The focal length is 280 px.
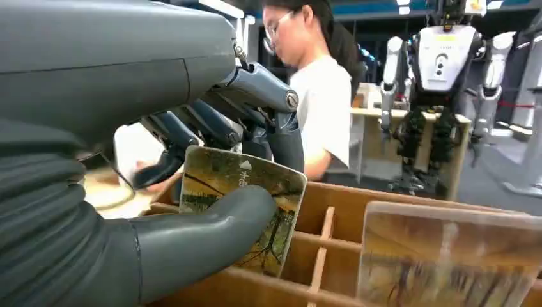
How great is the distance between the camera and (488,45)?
5.323ft

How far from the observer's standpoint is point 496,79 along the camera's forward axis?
1.59 metres

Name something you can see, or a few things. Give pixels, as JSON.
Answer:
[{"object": "printed card", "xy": [269, 238]}]

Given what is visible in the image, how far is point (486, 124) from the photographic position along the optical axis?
5.385ft
